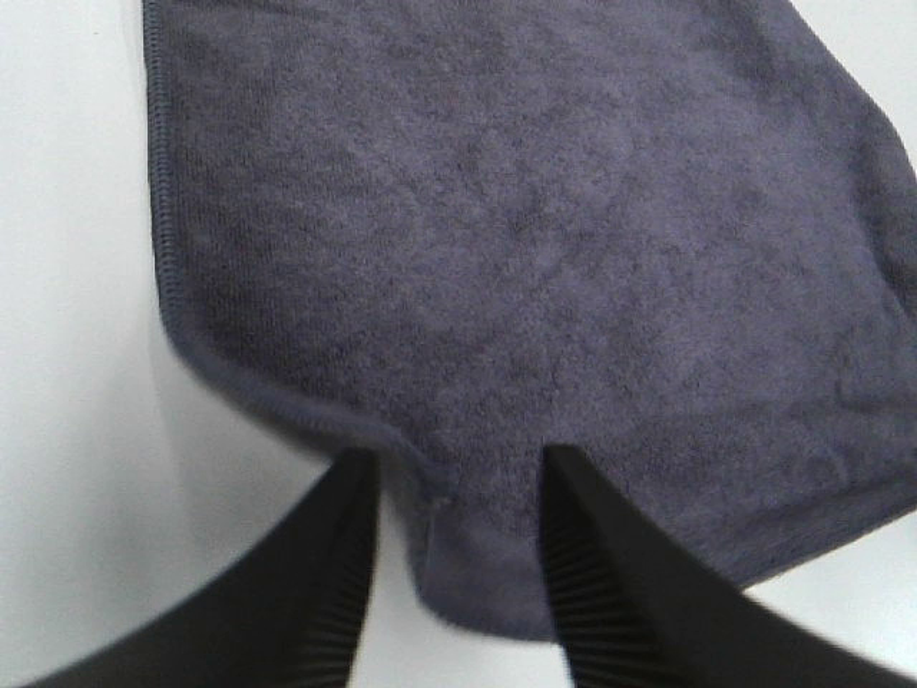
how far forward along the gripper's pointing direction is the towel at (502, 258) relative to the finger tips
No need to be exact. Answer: 0.13 m
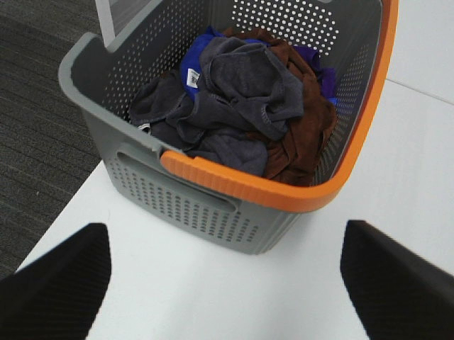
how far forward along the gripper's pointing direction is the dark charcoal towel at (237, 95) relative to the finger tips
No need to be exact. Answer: 0.34 m
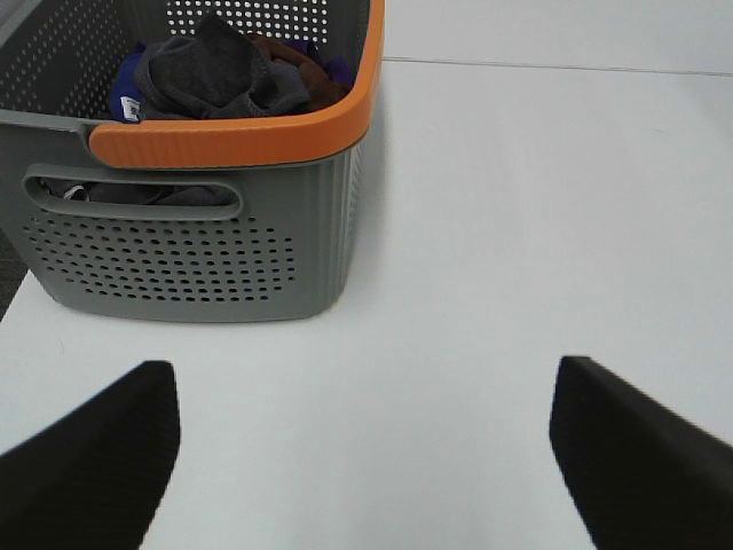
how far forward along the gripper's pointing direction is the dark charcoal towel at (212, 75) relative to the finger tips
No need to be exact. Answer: 0.39 m
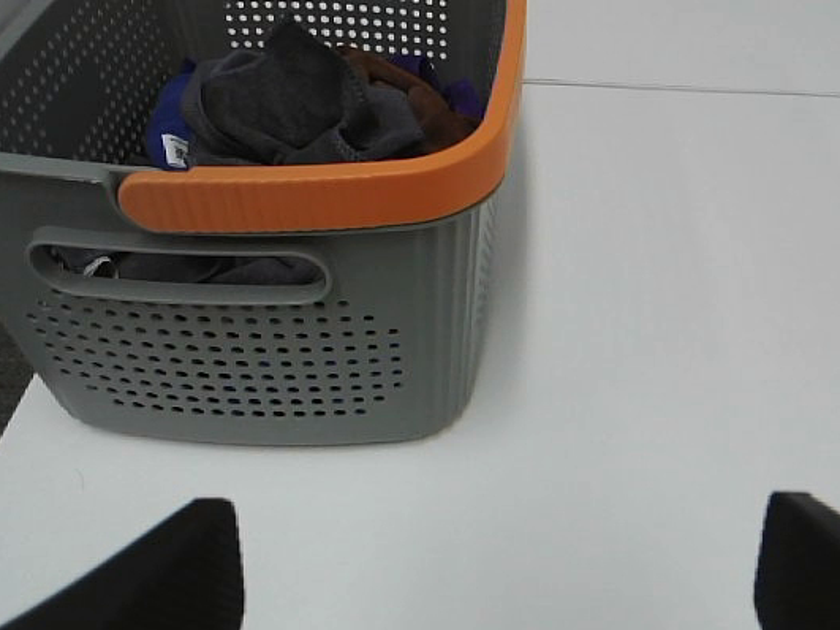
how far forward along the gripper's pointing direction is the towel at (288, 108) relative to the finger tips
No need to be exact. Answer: 0.39 m
